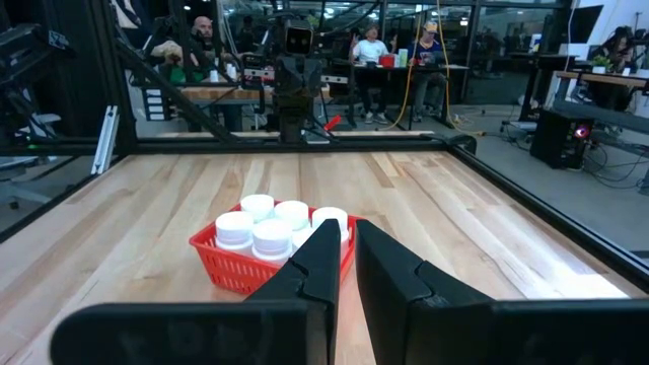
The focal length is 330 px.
(1) What is the Euclidean distance between the spot at pixel x=379, y=56 and the basket at x=228, y=266?
A: 241 cm
B: 441 cm
Solution: B
(2) What distance is the basket at x=228, y=266 from the camera at?
A: 121 cm
B: 31 cm
C: 16 cm
D: 62 cm
Solution: B
(3) What is the true 3D distance from the spot at pixel x=518, y=147 to the spot at pixel x=495, y=60?
A: 724 cm
B: 164 cm
C: 345 cm
D: 78 cm
Solution: B
(4) Work out how far the spot at pixel x=325, y=156 is from the camera's viewpoint.
A: 36 cm
B: 74 cm
Solution: B
(5) Which is nearer to the camera, would you say: the spot at pixel x=58, y=270 or the spot at pixel x=495, y=60?
A: the spot at pixel x=495, y=60
B: the spot at pixel x=58, y=270
Solution: B
(6) Nearer to camera: the spot at pixel x=595, y=175, or the spot at pixel x=437, y=94?
A: the spot at pixel x=437, y=94
B: the spot at pixel x=595, y=175
Solution: B
